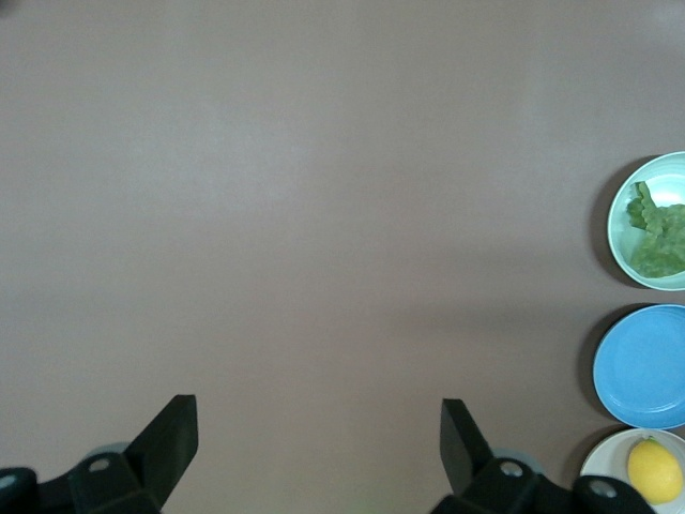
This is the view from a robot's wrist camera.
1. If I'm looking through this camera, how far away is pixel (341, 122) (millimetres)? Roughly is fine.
607mm
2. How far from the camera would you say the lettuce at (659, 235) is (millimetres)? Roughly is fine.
598mm
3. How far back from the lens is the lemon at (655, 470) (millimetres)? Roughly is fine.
620mm
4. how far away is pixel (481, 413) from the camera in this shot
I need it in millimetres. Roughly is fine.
663mm
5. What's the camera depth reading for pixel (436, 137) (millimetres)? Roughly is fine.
605mm
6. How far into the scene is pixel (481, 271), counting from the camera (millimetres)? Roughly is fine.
631mm
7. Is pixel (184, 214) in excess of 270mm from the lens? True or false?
true
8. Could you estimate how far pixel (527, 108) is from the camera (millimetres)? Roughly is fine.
596mm
